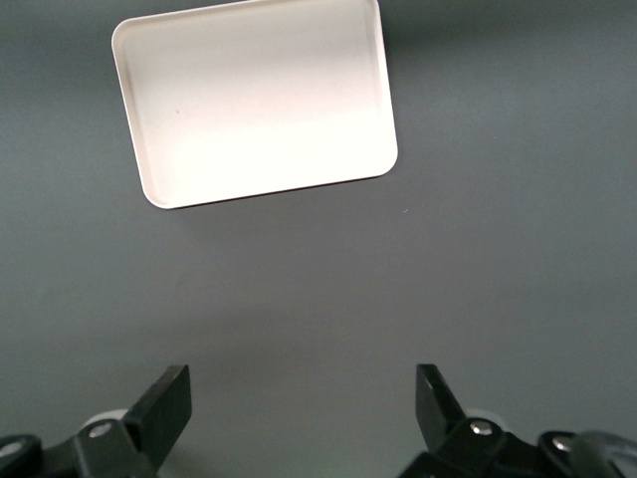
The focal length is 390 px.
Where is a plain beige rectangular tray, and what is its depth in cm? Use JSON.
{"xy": [255, 97], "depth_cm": 54.7}
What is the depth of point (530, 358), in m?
0.624
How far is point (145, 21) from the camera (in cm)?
52.6
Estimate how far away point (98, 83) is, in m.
0.536
